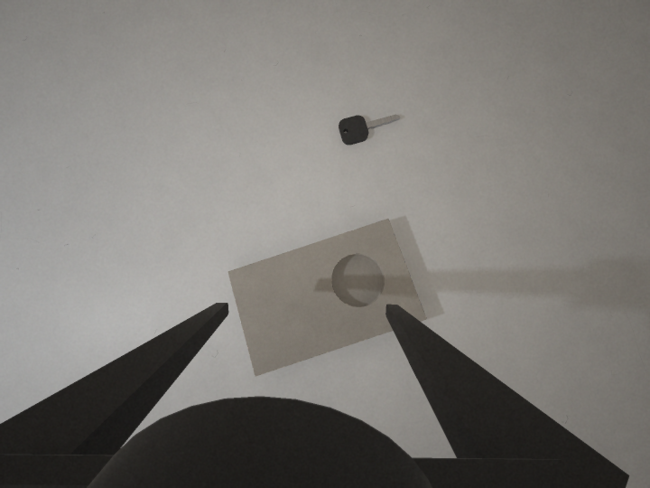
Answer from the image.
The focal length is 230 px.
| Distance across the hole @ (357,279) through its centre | 4 centimeters |
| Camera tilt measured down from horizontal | 82° |
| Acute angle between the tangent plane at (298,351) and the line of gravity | 90° |
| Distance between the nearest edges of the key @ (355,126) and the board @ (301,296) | 7 centimeters |
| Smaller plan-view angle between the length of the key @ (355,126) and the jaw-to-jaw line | 15° |
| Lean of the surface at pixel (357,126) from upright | 90° |
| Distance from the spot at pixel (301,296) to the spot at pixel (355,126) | 15 centimeters |
